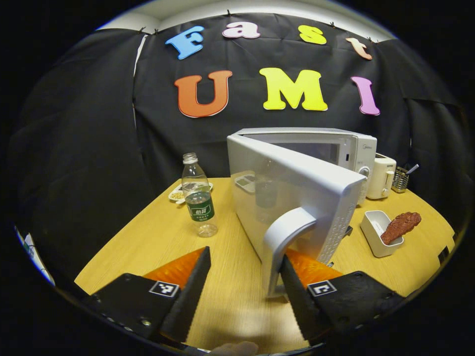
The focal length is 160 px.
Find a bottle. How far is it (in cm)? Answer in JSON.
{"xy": [195, 183], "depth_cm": 30.0}
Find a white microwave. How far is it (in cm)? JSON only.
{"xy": [344, 147], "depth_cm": 35.0}
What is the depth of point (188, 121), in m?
0.69
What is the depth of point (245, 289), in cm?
20.3
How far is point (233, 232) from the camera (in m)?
0.36
